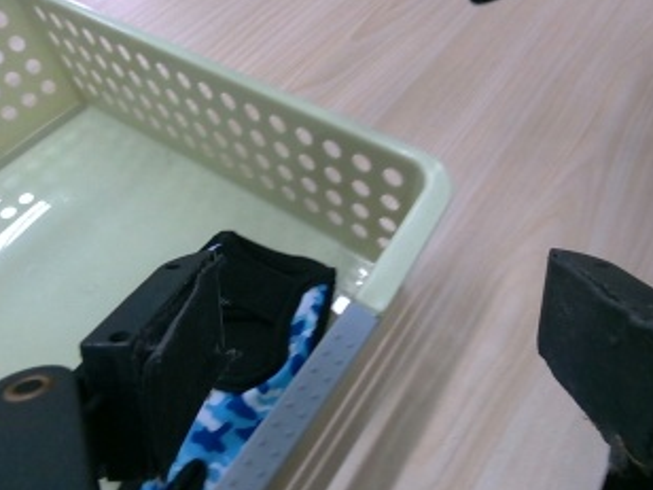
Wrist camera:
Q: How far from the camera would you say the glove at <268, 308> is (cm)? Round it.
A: 20cm
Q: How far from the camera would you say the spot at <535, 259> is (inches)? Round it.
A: 9in
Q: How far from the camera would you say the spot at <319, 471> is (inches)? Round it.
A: 8in
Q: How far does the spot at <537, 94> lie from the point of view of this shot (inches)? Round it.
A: 12in
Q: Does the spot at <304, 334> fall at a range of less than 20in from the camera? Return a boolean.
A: true
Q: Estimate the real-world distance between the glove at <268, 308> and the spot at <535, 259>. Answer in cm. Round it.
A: 14cm
